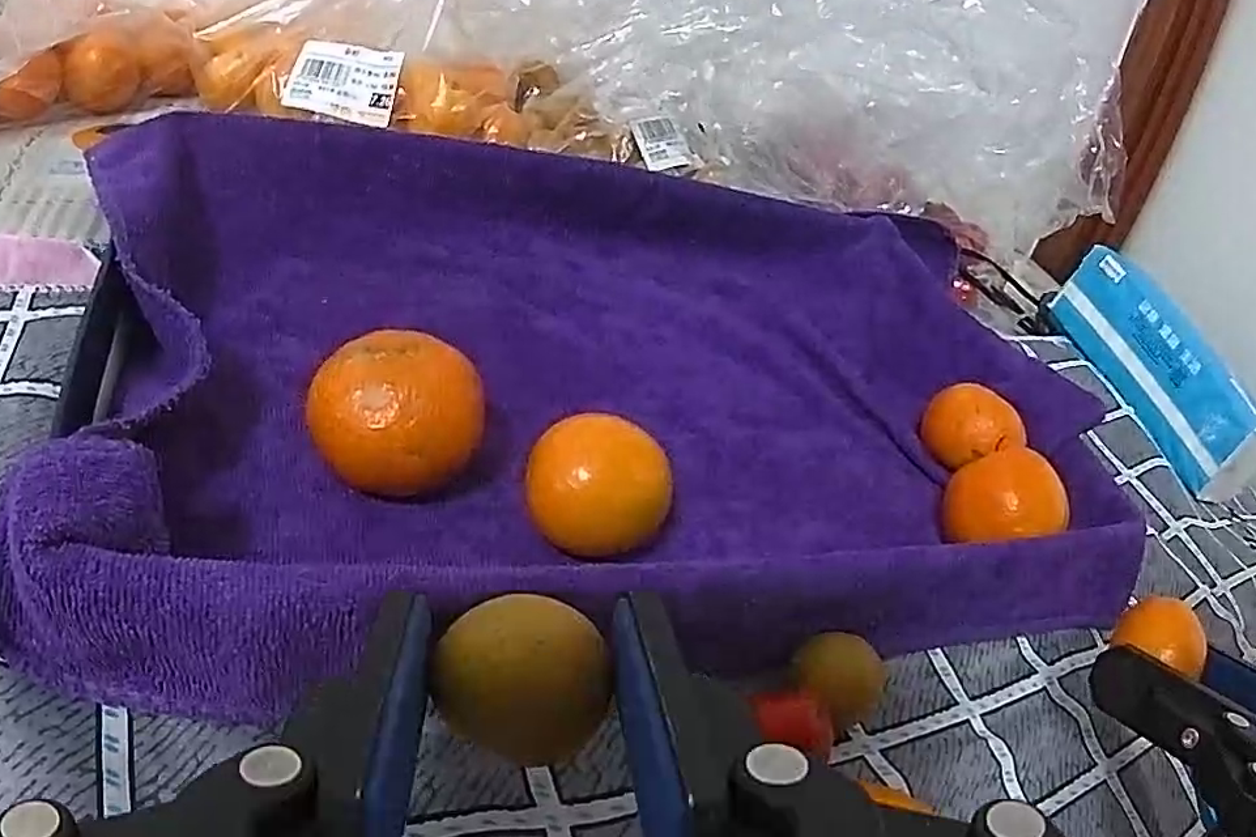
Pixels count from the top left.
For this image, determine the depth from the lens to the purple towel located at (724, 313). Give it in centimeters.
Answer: 31.3
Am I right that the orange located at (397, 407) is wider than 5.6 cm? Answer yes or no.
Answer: No.
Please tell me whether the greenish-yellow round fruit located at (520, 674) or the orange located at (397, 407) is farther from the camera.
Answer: orange
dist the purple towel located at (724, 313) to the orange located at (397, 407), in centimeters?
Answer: 17.7
